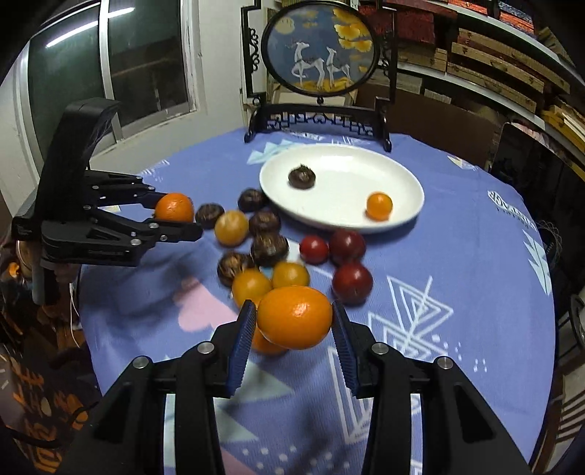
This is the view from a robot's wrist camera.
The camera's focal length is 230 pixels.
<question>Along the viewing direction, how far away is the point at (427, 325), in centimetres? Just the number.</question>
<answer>18.4</answer>
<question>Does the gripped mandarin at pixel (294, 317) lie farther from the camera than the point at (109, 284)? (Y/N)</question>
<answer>N.</answer>
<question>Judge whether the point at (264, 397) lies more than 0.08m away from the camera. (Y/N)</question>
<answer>Y.</answer>
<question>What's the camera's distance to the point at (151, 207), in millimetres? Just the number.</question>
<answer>191</answer>
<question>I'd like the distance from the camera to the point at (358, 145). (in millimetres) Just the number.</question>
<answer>522</answer>
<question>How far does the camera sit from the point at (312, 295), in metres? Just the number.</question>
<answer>0.113</answer>
